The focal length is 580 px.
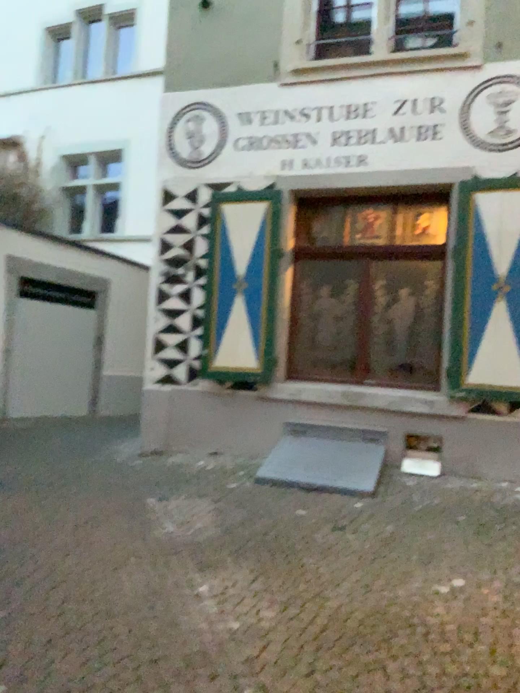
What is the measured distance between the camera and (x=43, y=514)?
12.6ft

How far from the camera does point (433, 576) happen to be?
3152mm

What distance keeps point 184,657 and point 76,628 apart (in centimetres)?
50

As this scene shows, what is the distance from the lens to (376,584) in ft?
10.1

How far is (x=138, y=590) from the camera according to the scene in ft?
9.53

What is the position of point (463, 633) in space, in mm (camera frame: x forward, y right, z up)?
(2572, 906, -1307)

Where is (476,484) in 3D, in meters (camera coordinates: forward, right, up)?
(4.85, 1.82, -1.22)

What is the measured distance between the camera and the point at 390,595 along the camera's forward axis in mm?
2939

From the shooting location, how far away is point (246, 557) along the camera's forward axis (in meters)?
3.42

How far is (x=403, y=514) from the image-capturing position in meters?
4.18

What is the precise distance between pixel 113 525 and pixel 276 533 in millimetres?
1072

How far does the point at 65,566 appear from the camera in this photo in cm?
309

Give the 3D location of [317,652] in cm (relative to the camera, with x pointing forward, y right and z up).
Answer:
(242, 24, -131)

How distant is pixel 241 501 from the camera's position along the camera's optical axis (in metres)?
4.48
